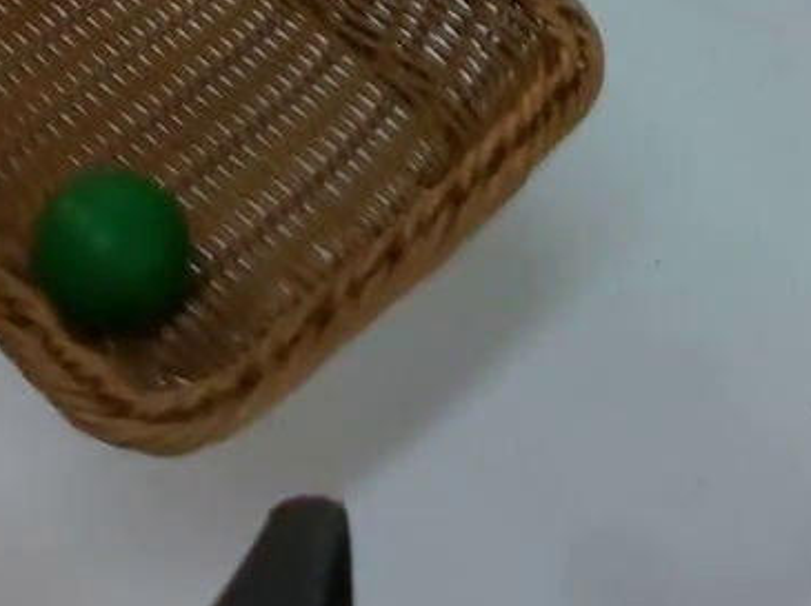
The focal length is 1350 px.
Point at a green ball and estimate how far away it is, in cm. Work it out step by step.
Position in the image: (114, 267)
Edges: (112, 169), (112, 334)
Apparent size = 334 − 169 = 165 px
Real size ≈ 5.5 cm
Distance = focal length × real size / apparent size = 1350 × 5.5 / 165 = 45.0 cm
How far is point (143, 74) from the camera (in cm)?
53.3
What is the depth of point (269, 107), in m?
0.530
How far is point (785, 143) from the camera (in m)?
0.637
